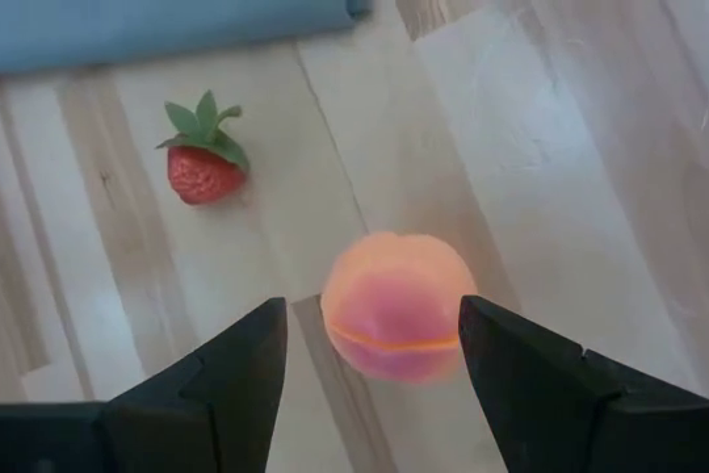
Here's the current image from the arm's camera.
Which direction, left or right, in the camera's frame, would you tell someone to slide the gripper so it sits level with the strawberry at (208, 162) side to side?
Left.
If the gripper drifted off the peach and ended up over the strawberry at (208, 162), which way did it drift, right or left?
Left.
